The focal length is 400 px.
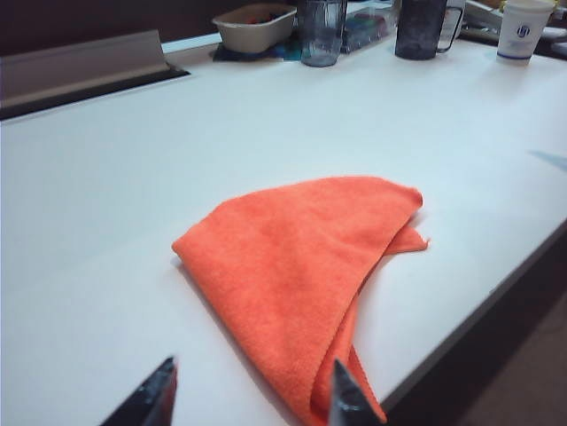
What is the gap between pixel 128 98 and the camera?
0.58 m

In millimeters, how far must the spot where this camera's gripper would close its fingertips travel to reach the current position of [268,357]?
136

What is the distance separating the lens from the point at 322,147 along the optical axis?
0.46 metres

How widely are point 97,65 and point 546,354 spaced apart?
1.25 meters

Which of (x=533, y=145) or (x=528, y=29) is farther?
(x=528, y=29)

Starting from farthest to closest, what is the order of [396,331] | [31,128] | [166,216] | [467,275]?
[31,128] > [166,216] > [467,275] > [396,331]

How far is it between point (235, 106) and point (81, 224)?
10.98 inches

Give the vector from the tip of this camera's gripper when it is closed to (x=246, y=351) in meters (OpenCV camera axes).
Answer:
(-0.017, 0.042, 0.140)

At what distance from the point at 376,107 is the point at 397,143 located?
103mm

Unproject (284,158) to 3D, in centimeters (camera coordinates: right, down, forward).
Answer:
(-0.7, -6.1, 44.0)

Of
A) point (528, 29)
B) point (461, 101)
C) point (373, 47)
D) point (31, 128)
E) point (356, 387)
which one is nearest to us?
point (356, 387)

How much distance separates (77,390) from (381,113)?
454 millimetres

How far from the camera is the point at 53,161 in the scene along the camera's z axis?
43.9 centimetres

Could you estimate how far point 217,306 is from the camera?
10.30 inches

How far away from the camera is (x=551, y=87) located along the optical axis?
601 mm

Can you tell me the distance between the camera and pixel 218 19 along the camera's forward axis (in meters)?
0.72

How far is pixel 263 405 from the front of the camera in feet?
0.73

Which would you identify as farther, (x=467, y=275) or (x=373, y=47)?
(x=373, y=47)

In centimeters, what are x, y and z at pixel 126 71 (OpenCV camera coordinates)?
(-27.4, -23.7, 67.3)

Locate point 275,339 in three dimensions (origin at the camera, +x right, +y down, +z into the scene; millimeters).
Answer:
(-9, 72, 232)

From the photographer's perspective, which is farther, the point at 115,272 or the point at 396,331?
the point at 115,272

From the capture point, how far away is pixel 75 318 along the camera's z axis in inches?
10.68

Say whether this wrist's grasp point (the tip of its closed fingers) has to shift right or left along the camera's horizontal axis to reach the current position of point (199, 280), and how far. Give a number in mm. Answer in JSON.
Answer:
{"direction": "left", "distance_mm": 54}

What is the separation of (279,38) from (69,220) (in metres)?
0.53

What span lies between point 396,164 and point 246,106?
0.781 feet

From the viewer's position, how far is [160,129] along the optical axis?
0.50 metres

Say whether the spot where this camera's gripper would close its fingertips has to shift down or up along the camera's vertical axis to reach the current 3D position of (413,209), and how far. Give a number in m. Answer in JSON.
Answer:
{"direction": "up", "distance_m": 0.042}
